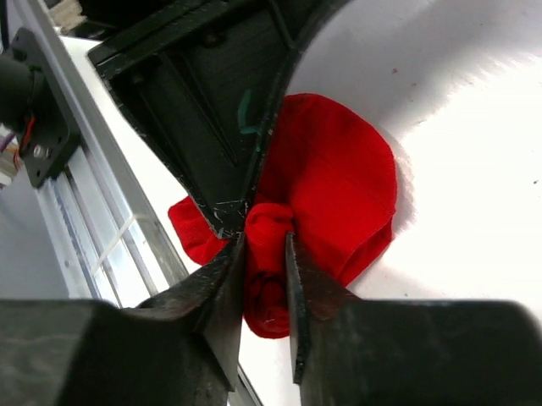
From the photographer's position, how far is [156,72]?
117mm

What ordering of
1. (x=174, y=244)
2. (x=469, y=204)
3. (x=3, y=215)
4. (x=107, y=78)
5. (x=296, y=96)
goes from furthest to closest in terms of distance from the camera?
(x=3, y=215), (x=174, y=244), (x=296, y=96), (x=469, y=204), (x=107, y=78)

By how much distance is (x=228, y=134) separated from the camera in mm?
129

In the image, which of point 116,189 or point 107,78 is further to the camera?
point 116,189

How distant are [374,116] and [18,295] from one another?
335 millimetres

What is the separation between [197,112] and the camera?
12.4 cm

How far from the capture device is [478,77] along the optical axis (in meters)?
0.14

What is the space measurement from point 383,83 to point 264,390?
0.16 m

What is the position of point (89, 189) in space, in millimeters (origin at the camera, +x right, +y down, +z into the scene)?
(-152, -10, 266)

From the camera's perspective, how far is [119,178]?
250 millimetres

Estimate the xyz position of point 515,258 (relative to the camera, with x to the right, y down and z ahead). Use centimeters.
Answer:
(8.7, 2.1, 12.1)

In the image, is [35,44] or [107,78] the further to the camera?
[35,44]

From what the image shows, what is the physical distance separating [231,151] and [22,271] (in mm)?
283

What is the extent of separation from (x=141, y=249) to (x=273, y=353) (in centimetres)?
11.6

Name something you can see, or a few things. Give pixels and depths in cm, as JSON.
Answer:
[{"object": "red sock", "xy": [339, 182], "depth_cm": 14.5}]

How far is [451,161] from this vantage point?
5.35 inches

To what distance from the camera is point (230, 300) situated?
99 millimetres

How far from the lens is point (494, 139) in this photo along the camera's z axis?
129 millimetres
